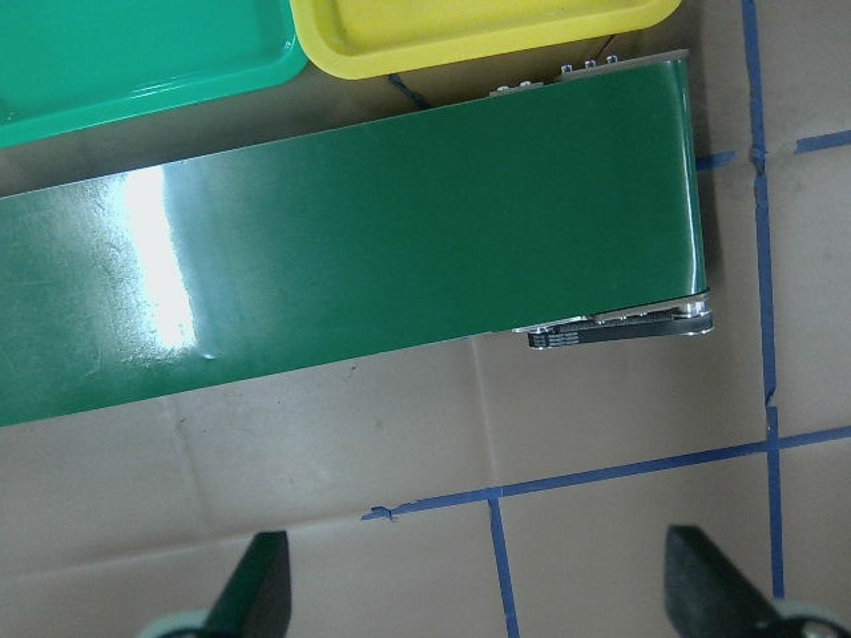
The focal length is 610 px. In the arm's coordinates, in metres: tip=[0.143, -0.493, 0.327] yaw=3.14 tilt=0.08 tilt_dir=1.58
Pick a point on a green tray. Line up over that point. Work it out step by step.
Green tray: pixel (89, 63)
Going straight down, the gripper lands at: (446, 340)
Offset right in the image ≈ -0.250 m
Offset up in the image ≈ 0.195 m
Image right, in the arm's axes = (cos(yaw), sin(yaw)) = (cos(3.14), sin(3.14)) = (-1.000, 0.002)
Image up, in the arm's axes = (-sin(yaw), cos(yaw)) = (-0.002, -1.000)
Move = offset right · image right + offset up · image up = -0.250 · (-1.000, 0.002) + 0.195 · (-0.002, -1.000) = (0.250, -0.196) m
Goal = tip + move = (0.143, -0.493) + (0.250, -0.196) = (0.393, -0.689) m
Distance to move = √(0.250² + (-0.196)²) = 0.318 m
Lined up before the move (within 0.02 m)? 0.318 ≥ 0.02, so no
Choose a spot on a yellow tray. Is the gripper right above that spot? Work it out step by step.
Yellow tray: pixel (353, 39)
Going straight down, the gripper lands at: (446, 340)
Offset right in the image ≈ -0.062 m
Offset up in the image ≈ 0.208 m
Image right, in the arm's axes = (cos(yaw), sin(yaw)) = (cos(3.14), sin(3.14)) = (-1.000, 0.002)
Image up, in the arm's axes = (-sin(yaw), cos(yaw)) = (-0.002, -1.000)
Move = offset right · image right + offset up · image up = -0.062 · (-1.000, 0.002) + 0.208 · (-0.002, -1.000) = (0.062, -0.208) m
Goal = tip + move = (0.143, -0.493) + (0.062, -0.208) = (0.205, -0.701) m
Distance to move = √(0.062² + (-0.208)²) = 0.217 m
Lined up (within 0.02 m)? 0.217 ≥ 0.02, so no
